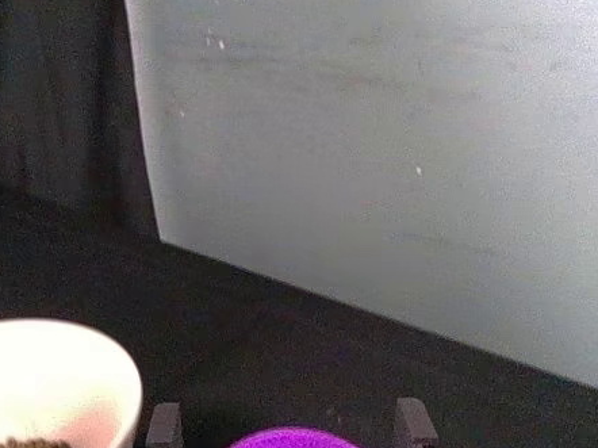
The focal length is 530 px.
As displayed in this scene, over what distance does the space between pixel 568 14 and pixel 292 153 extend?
14.93 inches

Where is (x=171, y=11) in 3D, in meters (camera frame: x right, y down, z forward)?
(-0.204, -0.340, 0.833)

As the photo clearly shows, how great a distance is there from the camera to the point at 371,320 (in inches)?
16.77

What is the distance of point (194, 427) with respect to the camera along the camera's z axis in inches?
12.54

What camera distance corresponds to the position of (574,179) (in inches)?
24.20

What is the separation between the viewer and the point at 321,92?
74.0cm

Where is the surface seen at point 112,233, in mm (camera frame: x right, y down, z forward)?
(-206, 11, 574)

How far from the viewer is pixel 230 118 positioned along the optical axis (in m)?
0.834

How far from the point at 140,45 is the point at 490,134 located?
585 millimetres

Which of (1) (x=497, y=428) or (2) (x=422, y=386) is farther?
(2) (x=422, y=386)

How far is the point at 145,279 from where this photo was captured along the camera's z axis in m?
0.477

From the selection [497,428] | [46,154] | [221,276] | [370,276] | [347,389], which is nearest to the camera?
[497,428]

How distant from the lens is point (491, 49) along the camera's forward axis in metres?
0.616

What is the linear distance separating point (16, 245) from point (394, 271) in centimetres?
49.0

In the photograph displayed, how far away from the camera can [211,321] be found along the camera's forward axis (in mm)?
420

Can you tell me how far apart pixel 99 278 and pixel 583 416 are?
39.0 cm

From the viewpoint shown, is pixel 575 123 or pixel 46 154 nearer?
pixel 575 123

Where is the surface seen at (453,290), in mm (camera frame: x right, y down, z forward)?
(205, 88, 730)

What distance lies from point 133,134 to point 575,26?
1.991 ft

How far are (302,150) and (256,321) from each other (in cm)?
40.8

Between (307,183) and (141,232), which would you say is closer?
(307,183)

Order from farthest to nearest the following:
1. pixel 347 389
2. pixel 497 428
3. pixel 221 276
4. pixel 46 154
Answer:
1. pixel 46 154
2. pixel 221 276
3. pixel 347 389
4. pixel 497 428

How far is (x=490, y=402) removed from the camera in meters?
0.350
